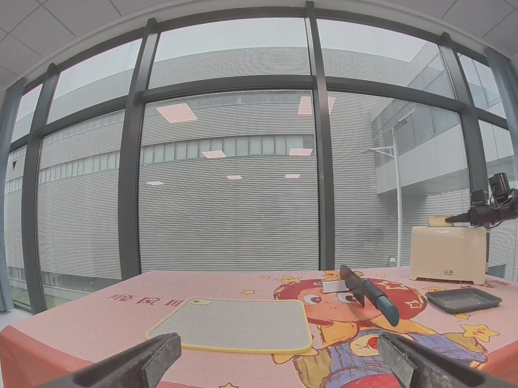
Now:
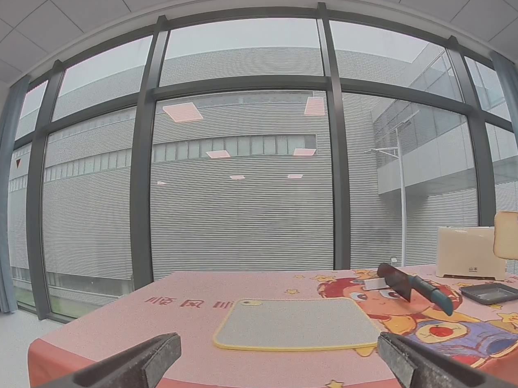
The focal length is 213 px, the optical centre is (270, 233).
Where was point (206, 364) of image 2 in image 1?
hidden
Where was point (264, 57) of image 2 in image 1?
[252, 57]
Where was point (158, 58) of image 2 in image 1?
[147, 60]
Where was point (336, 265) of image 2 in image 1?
[321, 265]
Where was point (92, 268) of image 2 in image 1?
[85, 266]
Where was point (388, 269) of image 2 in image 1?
[347, 272]
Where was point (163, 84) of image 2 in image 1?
[152, 87]
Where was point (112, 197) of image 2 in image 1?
[104, 198]
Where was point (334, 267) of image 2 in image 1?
[318, 267]
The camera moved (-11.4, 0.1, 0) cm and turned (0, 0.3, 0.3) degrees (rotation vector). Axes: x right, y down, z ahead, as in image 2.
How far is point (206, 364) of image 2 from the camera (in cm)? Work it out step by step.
Same point in image 1: hidden, so can't triangulate
Depth by eye ≈ 23.5 cm
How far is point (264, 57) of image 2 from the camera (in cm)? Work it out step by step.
Same point in image 1: (252, 57)
Lens distortion: too large to triangulate
Depth by eye ≈ 145.2 cm
